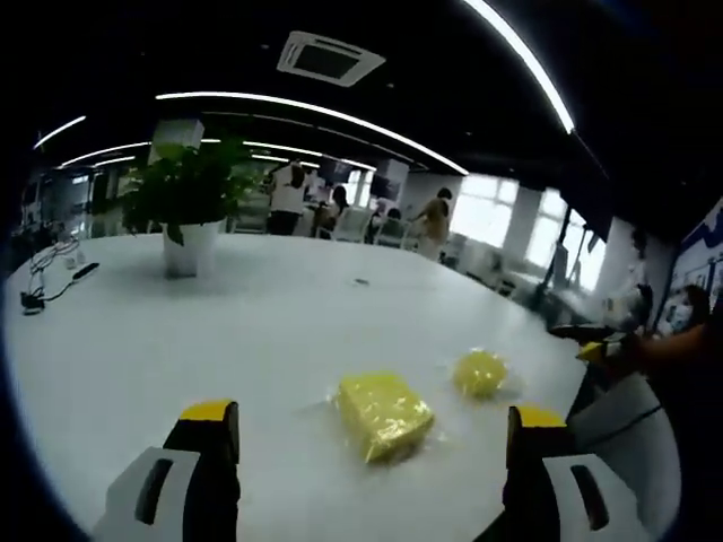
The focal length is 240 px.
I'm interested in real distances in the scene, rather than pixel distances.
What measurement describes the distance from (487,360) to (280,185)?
264.5 centimetres

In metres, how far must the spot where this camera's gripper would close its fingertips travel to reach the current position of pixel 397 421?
0.105

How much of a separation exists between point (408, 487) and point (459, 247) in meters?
4.797

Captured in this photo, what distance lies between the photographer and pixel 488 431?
9.75 inches

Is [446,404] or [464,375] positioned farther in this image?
[464,375]

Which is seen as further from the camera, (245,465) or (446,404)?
(446,404)

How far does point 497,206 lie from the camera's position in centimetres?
436.4

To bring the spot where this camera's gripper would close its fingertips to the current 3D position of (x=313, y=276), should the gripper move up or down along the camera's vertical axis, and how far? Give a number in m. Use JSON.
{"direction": "up", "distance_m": 0.098}

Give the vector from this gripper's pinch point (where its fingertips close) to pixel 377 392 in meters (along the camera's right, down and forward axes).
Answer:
(0.007, 0.051, 0.109)

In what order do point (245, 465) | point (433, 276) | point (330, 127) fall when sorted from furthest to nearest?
point (330, 127)
point (433, 276)
point (245, 465)

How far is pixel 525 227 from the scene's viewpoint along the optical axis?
3.917m

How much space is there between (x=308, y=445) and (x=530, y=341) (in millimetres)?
629

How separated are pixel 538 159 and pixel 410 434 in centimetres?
467.4

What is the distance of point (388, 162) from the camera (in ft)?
18.417

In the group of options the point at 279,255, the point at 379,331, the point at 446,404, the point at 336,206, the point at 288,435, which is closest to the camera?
the point at 288,435

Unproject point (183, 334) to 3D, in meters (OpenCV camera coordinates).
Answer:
(-0.280, 0.060, 0.267)

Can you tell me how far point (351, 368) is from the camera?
12.68 inches

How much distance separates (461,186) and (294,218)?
13.802ft

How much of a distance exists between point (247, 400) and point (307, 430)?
0.245 feet

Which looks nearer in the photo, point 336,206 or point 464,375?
point 464,375

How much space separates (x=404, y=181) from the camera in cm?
607.5

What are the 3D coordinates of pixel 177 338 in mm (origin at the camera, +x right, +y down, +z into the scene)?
(-284, 64, 256)

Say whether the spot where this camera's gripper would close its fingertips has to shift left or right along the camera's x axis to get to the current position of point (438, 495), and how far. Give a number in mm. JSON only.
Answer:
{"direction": "right", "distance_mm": 64}

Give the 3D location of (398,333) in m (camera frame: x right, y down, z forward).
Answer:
(0.047, 0.076, 0.452)

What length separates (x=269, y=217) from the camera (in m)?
2.517

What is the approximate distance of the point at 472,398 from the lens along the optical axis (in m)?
0.310

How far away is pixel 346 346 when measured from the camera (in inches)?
14.61
